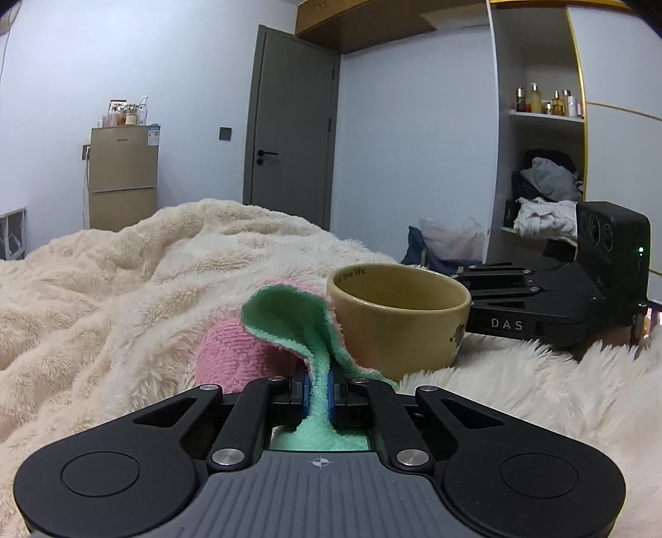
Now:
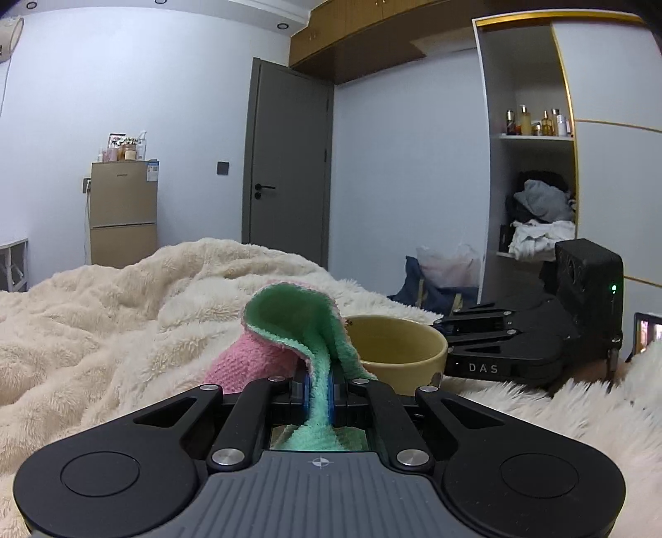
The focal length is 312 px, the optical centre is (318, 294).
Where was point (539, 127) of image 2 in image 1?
[549, 106]
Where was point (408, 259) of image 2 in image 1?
[411, 229]
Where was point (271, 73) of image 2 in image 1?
[277, 41]
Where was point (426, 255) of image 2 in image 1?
[429, 227]
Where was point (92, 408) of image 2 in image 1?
[85, 371]
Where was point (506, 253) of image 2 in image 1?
[510, 228]
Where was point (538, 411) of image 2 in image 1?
[566, 374]
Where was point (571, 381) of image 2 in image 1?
[599, 343]
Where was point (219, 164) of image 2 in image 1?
[222, 129]
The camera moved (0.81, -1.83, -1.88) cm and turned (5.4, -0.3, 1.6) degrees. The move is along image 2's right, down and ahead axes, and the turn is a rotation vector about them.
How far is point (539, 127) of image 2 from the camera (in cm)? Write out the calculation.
Match in image 1: (549, 106)
Lens distortion: too large to triangulate
Depth by eye ≈ 97.7 cm
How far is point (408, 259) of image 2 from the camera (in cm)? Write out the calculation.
Match in image 1: (411, 229)
Lens distortion: small
Without the rotation = (411, 229) rotated by (-5.4, 0.3, -1.6) degrees = (410, 257)
Disparity in x = 410 - 408 = 2 px, too small to triangulate
Depth by eye ≈ 166.9 cm
